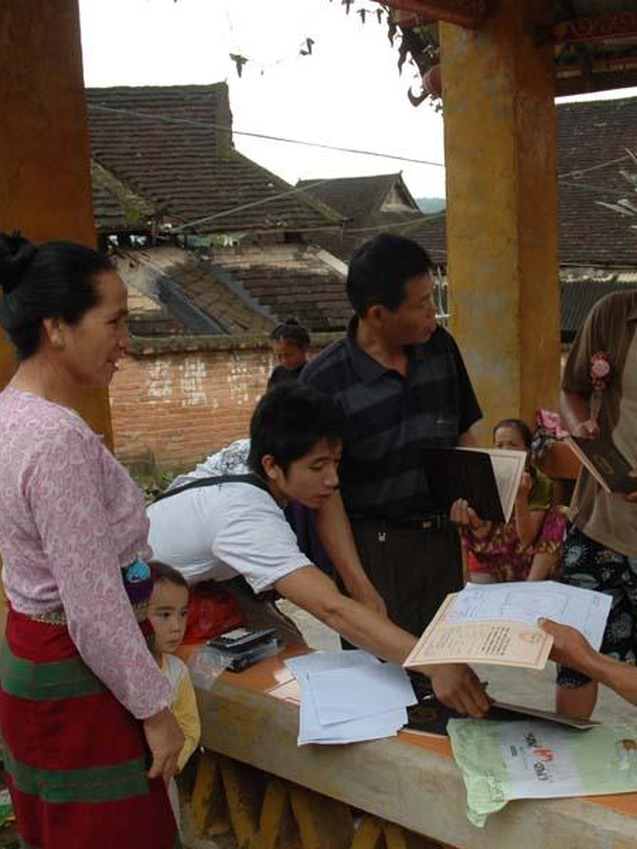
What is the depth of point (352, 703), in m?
2.438
